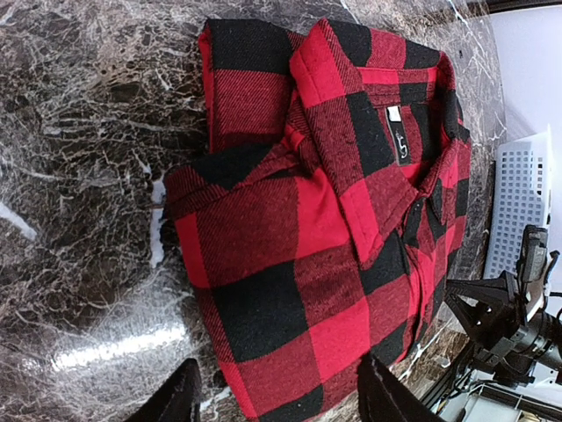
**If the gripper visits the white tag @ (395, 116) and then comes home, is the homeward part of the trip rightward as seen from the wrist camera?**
no

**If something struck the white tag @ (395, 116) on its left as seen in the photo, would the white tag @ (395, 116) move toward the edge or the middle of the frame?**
the edge

